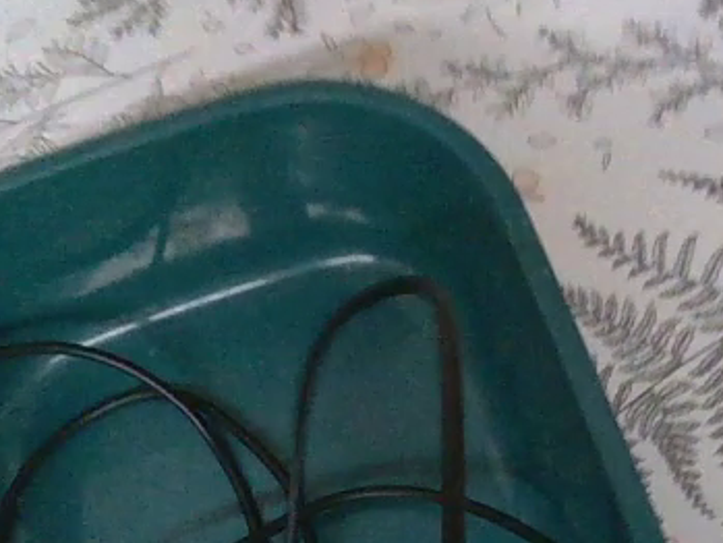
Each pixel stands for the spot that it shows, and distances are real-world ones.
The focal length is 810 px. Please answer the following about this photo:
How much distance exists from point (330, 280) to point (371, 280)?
0.012 meters

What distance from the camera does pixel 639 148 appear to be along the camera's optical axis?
237 millimetres

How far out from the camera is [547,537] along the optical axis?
0.187m

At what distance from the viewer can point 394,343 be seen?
0.713 ft

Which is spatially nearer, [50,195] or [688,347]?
[50,195]

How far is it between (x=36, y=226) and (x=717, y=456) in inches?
6.92

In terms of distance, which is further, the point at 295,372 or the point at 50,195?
the point at 295,372

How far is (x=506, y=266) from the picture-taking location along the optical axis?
0.545 feet

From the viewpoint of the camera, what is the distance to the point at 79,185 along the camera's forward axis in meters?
0.187

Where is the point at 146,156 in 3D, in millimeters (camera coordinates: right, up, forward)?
(-48, 25, 186)

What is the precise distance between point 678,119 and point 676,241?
0.040 metres

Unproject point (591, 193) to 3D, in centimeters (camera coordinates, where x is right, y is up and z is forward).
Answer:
(6.6, 2.2, 23.3)

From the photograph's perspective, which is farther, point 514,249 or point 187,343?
point 187,343

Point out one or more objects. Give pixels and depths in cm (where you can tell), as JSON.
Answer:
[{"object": "teal tray", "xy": [150, 187], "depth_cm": 19.3}, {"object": "black cable", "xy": [454, 417]}]

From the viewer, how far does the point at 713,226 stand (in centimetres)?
22.3

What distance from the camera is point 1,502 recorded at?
0.705 ft

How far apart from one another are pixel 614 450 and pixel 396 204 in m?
0.088

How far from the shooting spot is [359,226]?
21.7 centimetres
